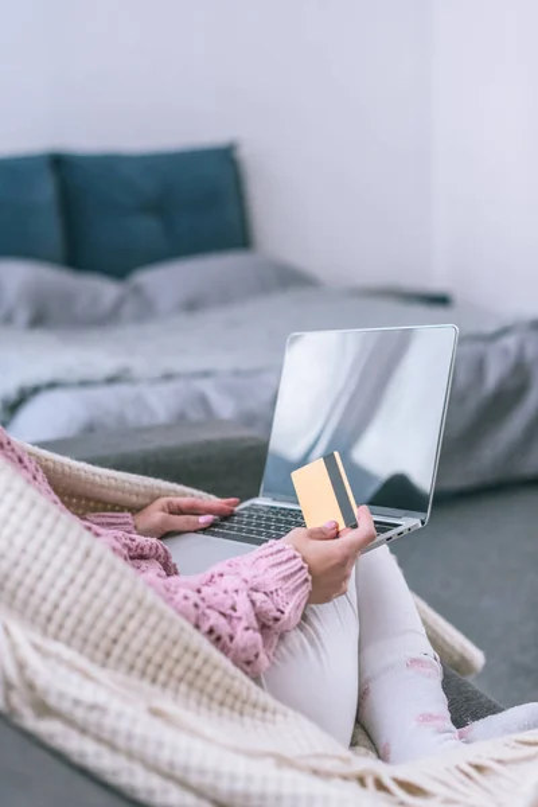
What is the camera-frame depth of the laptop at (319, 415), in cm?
111.5
